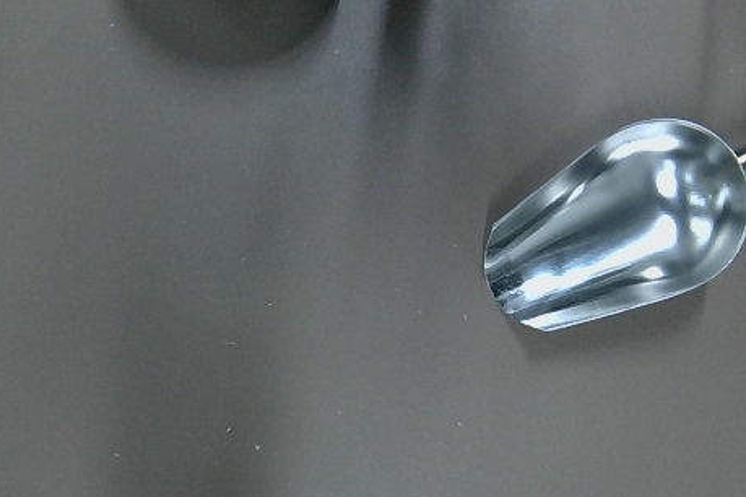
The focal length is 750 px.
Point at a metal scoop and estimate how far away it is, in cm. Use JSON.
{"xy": [642, 220], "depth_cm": 42.5}
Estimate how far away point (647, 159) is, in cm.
41.9
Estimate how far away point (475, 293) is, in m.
0.445
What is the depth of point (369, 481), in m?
0.435
